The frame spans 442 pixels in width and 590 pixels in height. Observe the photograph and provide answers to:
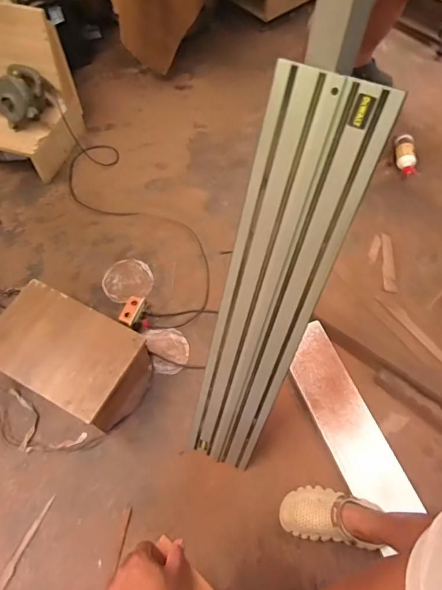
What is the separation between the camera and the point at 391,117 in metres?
0.558

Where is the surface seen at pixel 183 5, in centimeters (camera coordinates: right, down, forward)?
(-15.6, -118.7, 167.2)

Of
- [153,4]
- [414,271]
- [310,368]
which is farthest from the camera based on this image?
[153,4]

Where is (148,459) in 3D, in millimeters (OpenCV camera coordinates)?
(-210, 474, 1176)

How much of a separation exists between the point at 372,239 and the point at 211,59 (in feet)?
4.709

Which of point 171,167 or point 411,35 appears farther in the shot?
point 411,35

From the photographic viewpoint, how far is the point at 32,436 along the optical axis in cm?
118.8

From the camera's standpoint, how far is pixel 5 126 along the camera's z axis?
1590 mm

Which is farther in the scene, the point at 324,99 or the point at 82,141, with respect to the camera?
the point at 82,141

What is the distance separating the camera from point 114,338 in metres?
1.123

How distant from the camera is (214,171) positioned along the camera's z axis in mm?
1756

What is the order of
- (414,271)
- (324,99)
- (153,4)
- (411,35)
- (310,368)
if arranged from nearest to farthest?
(324,99) → (310,368) → (414,271) → (153,4) → (411,35)

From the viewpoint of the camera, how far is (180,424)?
1218 mm

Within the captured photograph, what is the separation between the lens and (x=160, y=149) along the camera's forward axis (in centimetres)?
175.1

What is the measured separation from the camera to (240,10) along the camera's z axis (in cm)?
212.3

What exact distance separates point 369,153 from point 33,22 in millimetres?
1404

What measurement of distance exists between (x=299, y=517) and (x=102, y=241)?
110.8 centimetres

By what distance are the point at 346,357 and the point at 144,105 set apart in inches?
56.80

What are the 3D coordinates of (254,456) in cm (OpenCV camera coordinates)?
(9.7, 46.2, 116.8)

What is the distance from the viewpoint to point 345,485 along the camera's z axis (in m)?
1.117

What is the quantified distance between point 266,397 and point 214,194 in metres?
0.958

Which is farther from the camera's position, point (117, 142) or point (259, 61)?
point (259, 61)

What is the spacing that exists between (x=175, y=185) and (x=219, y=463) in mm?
1071
